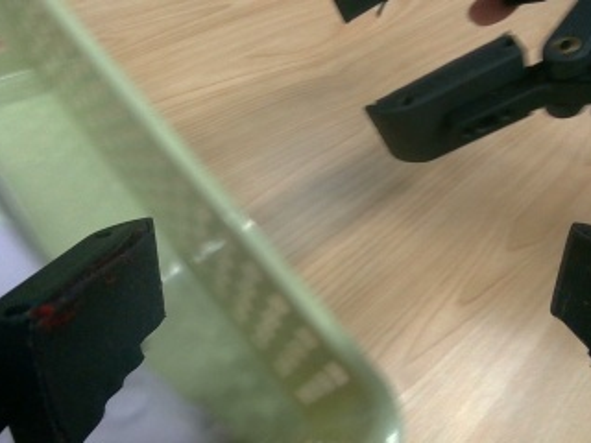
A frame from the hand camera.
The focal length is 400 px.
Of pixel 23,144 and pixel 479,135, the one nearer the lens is pixel 479,135.
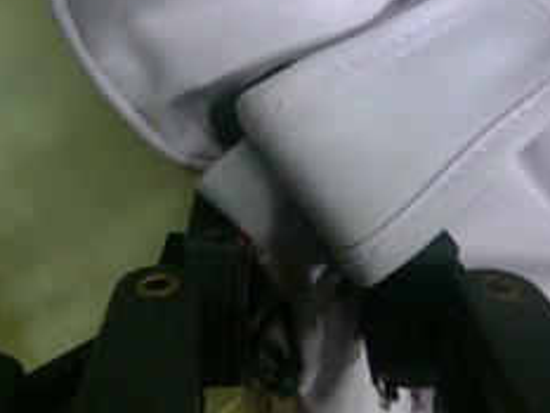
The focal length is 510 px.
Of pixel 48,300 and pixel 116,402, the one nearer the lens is pixel 116,402.
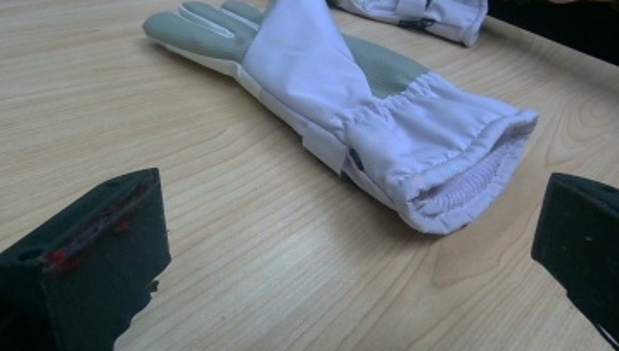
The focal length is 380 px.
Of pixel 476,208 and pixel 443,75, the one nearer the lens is pixel 476,208.
